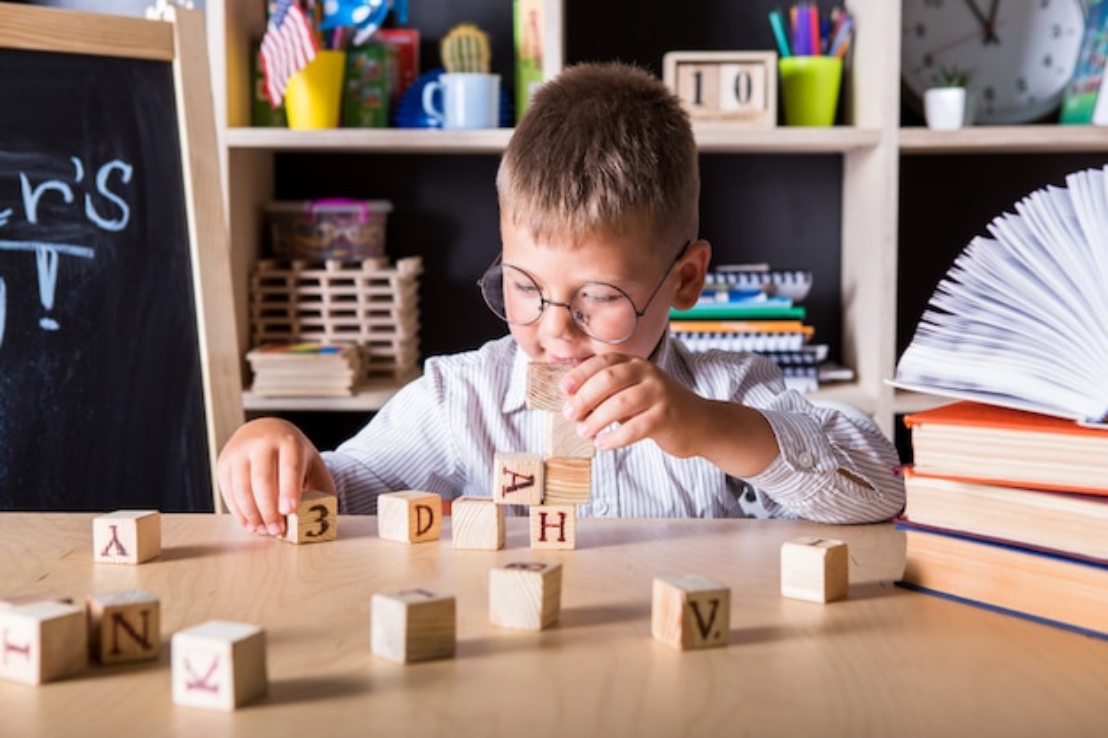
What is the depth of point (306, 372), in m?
2.387
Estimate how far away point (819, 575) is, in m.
0.908
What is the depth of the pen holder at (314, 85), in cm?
242.4
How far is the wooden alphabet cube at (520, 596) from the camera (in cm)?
83.3
